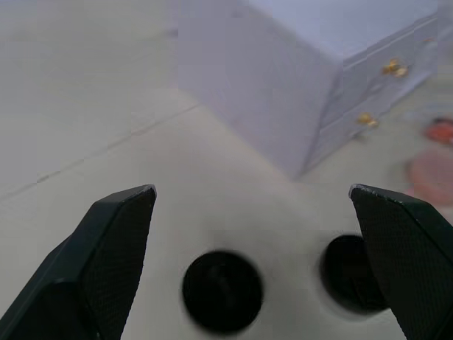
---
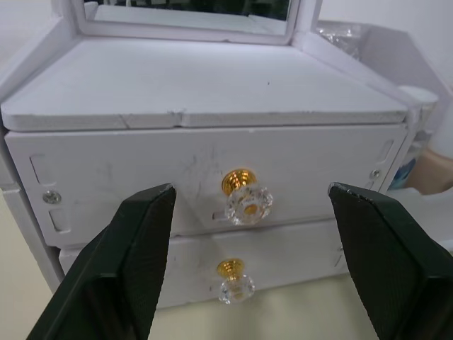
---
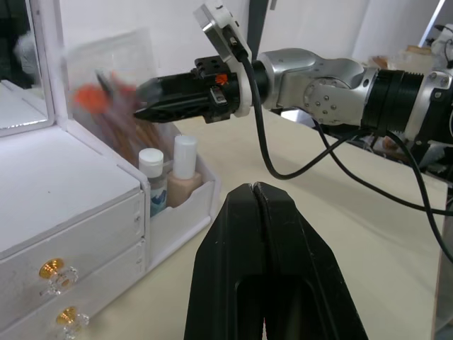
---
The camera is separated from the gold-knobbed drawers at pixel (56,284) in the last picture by 18.4 centimeters.
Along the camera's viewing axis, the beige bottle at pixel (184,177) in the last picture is 30.4 centimeters out.
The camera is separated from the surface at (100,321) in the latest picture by 24.0 centimeters.
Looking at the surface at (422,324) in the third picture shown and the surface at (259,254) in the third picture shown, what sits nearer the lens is the surface at (259,254) in the third picture shown.
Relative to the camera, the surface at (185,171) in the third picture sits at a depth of 30.0 centimeters.
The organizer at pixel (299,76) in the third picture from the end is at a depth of 20.2 centimeters.
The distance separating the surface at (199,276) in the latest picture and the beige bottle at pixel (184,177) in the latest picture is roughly 24.7 centimeters.
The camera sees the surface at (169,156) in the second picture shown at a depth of 9.8 centimeters.
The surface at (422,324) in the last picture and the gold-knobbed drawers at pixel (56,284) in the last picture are 34.5 centimeters apart.
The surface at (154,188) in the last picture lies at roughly 27.1 centimeters from the camera.
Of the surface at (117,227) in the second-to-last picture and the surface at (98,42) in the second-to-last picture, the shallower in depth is the surface at (117,227) in the second-to-last picture.
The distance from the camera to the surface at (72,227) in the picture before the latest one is 10.7 centimeters.
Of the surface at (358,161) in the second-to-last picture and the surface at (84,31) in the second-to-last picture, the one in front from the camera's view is the surface at (358,161) in the second-to-last picture.
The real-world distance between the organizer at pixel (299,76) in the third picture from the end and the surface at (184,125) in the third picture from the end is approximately 14.5 centimeters.
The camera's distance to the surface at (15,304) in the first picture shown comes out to 5.4 centimeters.
